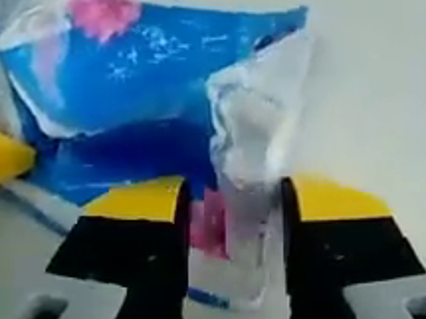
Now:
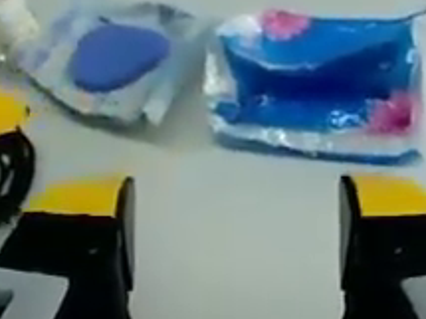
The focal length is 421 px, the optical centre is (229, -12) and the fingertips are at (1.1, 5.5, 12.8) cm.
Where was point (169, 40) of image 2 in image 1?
out of view
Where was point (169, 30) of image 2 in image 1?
[0, 11]
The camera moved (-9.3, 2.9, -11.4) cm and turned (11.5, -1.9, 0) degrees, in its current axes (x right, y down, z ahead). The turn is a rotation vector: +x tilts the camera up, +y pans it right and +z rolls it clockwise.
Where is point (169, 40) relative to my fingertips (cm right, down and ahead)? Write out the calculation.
Match in image 1: out of view, so can't triangulate
Depth ≈ 34.5 cm
Right of the camera = (x − centre x) × depth ÷ focal length = (169 − 229) × 34.5 ÷ 421 = -4.9 cm
Down from the camera = (y − centre y) × depth ÷ focal length = (40 − (-12)) × 34.5 ÷ 421 = 4.3 cm
Offset = (right, down, depth) − fingertips = (-4.9, 4.3, 34.5) − (1.1, 5.5, 12.8) = (-6.0, -1.2, 21.7) cm
If I closed now, would that point be between the fingertips? no
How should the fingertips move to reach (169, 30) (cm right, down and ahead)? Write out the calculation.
Match in image 1: (0, 11)
Lens distortion: too large to triangulate
Depth ≈ 35.9 cm
Right of the camera = (x − centre x) × depth ÷ focal length = (169 − 229) × 35.9 ÷ 421 = -5.1 cm
Down from the camera = (y − centre y) × depth ÷ focal length = (30 − (-12)) × 35.9 ÷ 421 = 3.6 cm
Offset = (right, down, depth) − fingertips = (-5.1, 3.6, 35.9) − (1.1, 5.5, 12.8) = (-6.2, -1.9, 23.1) cm
If I closed now, would that point be between the fingertips? no
